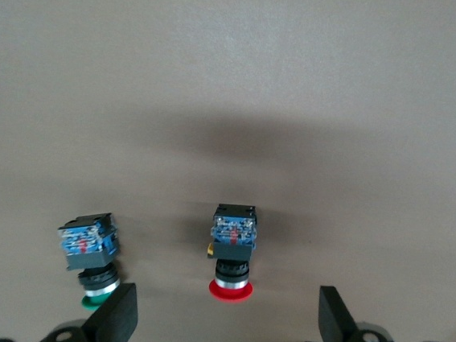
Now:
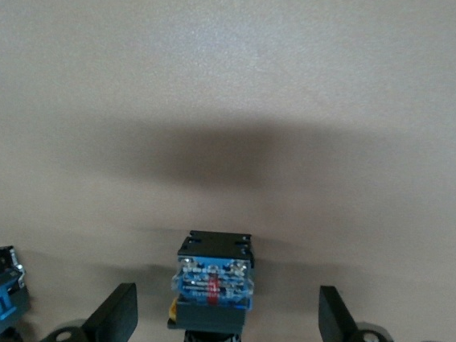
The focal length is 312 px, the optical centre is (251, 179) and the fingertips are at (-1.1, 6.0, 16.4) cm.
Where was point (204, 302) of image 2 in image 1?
[229, 242]
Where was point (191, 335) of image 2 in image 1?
[221, 263]
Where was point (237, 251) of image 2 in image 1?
[247, 214]
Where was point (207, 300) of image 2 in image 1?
[230, 241]
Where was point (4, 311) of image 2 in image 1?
[110, 249]
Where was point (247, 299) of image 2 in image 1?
[253, 241]
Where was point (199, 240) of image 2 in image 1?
[225, 208]
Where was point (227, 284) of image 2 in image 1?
[241, 232]
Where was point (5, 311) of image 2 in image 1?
[111, 250]
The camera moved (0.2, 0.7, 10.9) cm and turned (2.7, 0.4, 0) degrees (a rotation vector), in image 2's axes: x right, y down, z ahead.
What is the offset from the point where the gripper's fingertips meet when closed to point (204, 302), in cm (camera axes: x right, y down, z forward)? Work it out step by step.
Match in image 1: (229, 242)
Lens distortion: small
Corrected for the turn = (229, 242) rotated by (-2.7, -0.4, 0) degrees = (227, 257)
Shift in y = 257 - 302 = -45 px
Pixels from centre = 257 - 179 = 78 px
Depth = (focal length * move down - pixels from centre * move ahead) / shift = (312 * 0.7 - 78 * 10.9) / (-45) = (218.4 - 850.2) / (-45) = -631.8 / (-45) = 14.0 cm
Right of the camera = (x - centre x) * depth / focal length = (204 - 251) * 14.0 / 312 = -2.1 cm
Down from the camera = (y - centre y) * depth / focal length = (302 - 179) * 14.0 / 312 = 5.5 cm
Offset = (right, down, depth) - fingertips = (-2.1, 5.5, 14.0) - (-1.1, 6.0, 16.4) = (-1.0, -0.5, -2.4) cm
Between the fingers? yes
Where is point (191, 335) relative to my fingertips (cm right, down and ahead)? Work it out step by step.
Match in image 1: (221, 263)
Lens distortion: small
Corrected for the turn = (221, 263) rotated by (-2.7, -0.4, 0) degrees = (218, 279)
Shift in y = 279 - 335 = -56 px
Pixels from centre = 279 - 179 = 100 px
Depth = (focal length * move down - pixels from centre * move ahead) / shift = (312 * 0.7 - 100 * 10.9) / (-56) = (218.4 - 1090) / (-56) = -871.6 / (-56) = 15.6 cm
Right of the camera = (x - centre x) * depth / focal length = (191 - 251) * 15.6 / 312 = -3.0 cm
Down from the camera = (y - centre y) * depth / focal length = (335 - 179) * 15.6 / 312 = 7.8 cm
Offset = (right, down, depth) - fingertips = (-3.0, 7.8, 15.6) - (-1.1, 6.0, 16.4) = (-1.9, 1.8, -0.8) cm
Between the fingers? maybe
